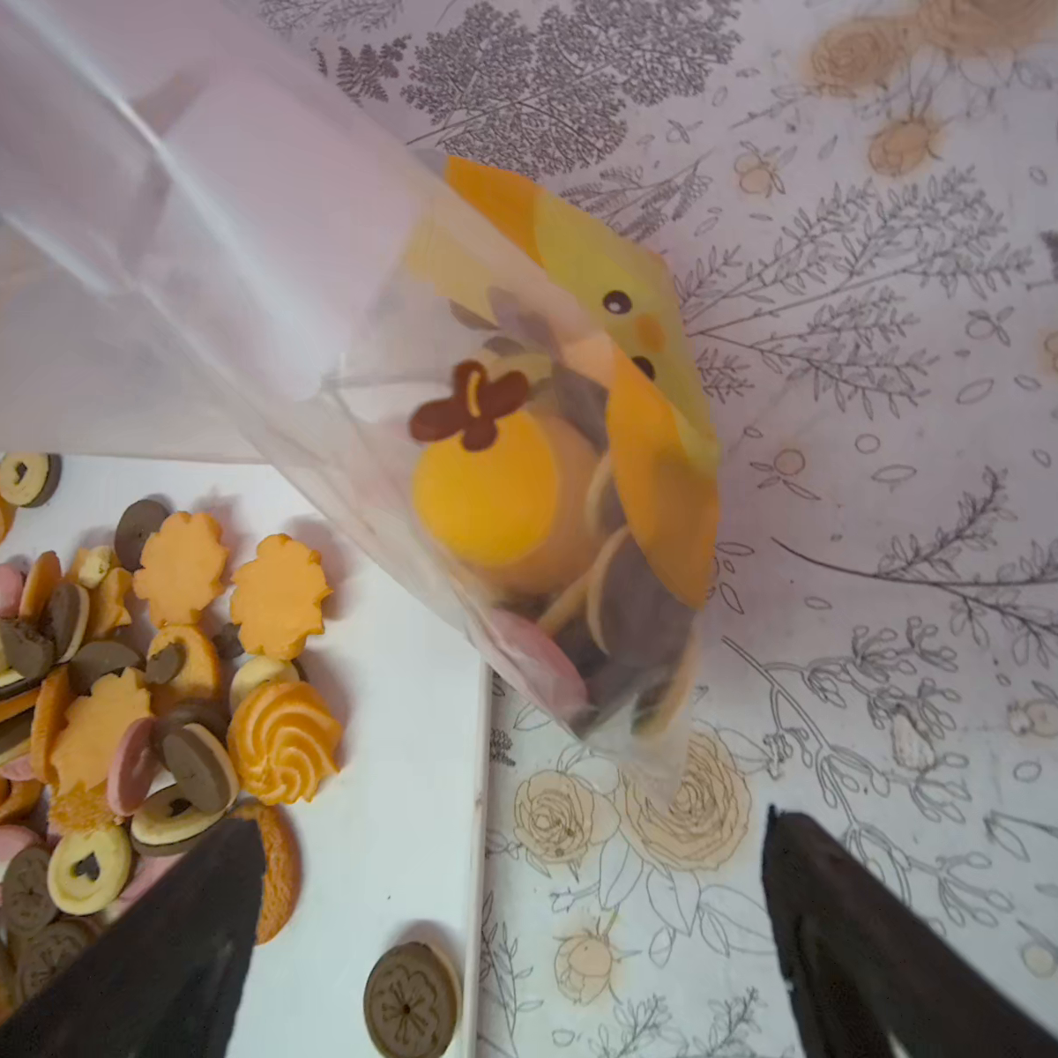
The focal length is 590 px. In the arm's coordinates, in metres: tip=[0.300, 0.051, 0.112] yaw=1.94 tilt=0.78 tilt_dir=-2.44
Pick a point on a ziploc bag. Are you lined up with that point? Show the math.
Ziploc bag: at (140, 156)
Spot straight below the gripper: (613, 775)
Error right in the picture ≈ -0.022 m
Error up in the picture ≈ 0.076 m
Picture right, in the arm's axes = (cos(yaw), sin(yaw)) = (cos(1.94), sin(1.94)) = (-0.361, 0.933)
Picture up, in the arm's axes = (-sin(yaw), cos(yaw)) = (-0.933, -0.361)
Move = error right × picture right + error up × picture up = -0.022 × (-0.361, 0.933) + 0.076 × (-0.933, -0.361) = (-0.063, -0.048) m
Goal = tip + move = (0.300, 0.051) + (-0.063, -0.048) = (0.237, 0.003) m
Length of the move = √((-0.063)² + (-0.048)²) = 0.079 m
Lined up (within 0.02 m)? 0.079 ≥ 0.02, so no
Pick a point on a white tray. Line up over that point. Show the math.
White tray: at (392, 824)
Spot straight below the gripper: (613, 775)
Error right in the picture ≈ -0.077 m
Error up in the picture ≈ -0.019 m
Picture right, in the arm's axes = (cos(yaw), sin(yaw)) = (cos(1.94), sin(1.94)) = (-0.361, 0.933)
Picture up, in the arm's axes = (-sin(yaw), cos(yaw)) = (-0.933, -0.361)
Move = error right × picture right + error up × picture up = -0.077 × (-0.361, 0.933) + (-0.019) × (-0.933, -0.361) = (0.046, -0.065) m
Goal = tip + move = (0.300, 0.051) + (0.046, -0.065) = (0.346, -0.014) m
Length of the move = √(0.046² + (-0.065)²) = 0.080 m
Lined up to begin with (within 0.02 m)? 0.080 ≥ 0.02, so no
